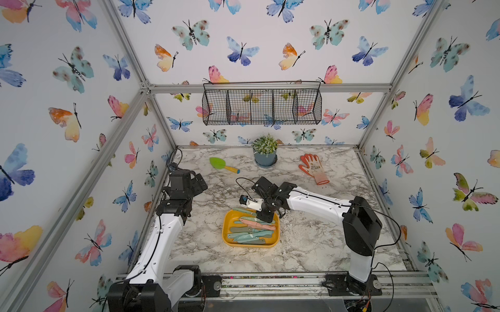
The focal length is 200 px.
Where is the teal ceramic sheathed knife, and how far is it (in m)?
(238, 238), 0.858 m
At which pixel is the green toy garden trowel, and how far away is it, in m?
(219, 163), 1.153 m
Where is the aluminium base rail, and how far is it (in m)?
(214, 286), 0.750 m
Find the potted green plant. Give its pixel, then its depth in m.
(265, 147), 1.013 m
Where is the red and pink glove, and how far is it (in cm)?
(313, 167), 110.7 cm
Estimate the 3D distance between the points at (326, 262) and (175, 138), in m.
1.068
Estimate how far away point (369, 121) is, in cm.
112.3
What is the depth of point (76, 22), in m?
0.621
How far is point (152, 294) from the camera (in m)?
0.378
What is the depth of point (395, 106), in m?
0.961
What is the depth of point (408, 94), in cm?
89.1
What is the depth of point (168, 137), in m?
1.181
